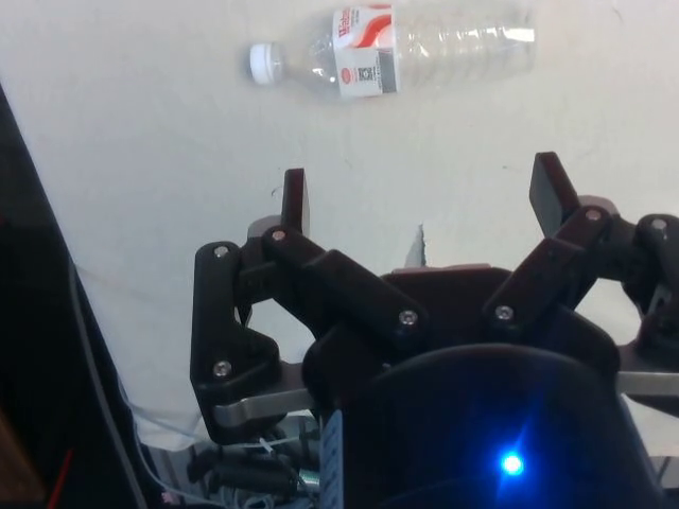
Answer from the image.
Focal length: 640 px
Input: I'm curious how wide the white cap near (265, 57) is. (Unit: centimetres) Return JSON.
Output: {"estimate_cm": 2.5}
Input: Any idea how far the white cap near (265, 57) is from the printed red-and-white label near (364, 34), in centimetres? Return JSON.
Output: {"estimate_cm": 8.5}
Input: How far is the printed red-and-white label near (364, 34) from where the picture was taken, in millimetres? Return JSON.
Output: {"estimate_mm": 496}
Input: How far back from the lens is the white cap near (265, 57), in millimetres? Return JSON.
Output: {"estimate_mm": 526}
